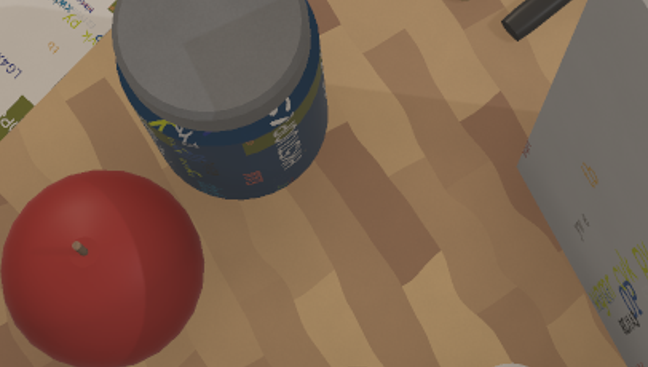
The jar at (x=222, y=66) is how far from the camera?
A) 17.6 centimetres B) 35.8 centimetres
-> B)
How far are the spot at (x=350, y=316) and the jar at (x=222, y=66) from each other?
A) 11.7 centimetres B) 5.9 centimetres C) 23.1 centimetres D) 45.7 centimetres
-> A)
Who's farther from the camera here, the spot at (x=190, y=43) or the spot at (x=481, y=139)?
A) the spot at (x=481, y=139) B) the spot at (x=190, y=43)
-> A)
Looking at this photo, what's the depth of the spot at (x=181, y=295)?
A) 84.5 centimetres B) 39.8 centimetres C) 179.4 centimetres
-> B)
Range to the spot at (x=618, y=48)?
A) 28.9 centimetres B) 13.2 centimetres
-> A)
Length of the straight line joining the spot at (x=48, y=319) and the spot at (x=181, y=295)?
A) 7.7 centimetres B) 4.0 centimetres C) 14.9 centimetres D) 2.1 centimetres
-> B)
